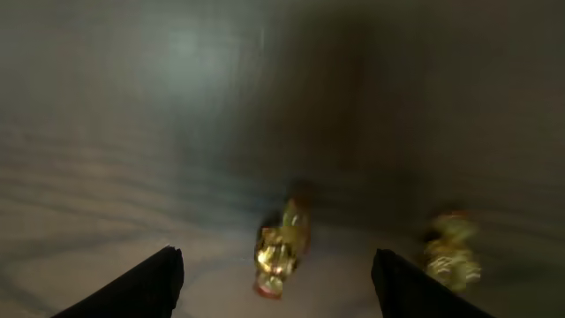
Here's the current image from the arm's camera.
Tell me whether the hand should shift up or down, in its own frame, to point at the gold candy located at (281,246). down
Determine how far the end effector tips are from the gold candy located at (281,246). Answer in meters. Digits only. 0.033
